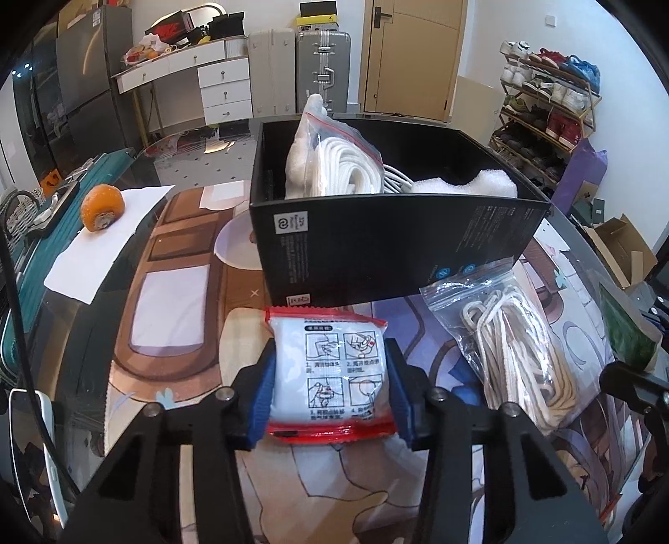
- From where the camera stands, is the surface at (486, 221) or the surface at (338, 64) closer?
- The surface at (486, 221).
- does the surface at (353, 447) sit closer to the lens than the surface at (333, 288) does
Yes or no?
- Yes.
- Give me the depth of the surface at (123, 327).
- About 5.0 in.
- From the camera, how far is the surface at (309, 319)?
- About 4.5 in.
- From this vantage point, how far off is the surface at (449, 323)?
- About 5.2 in.
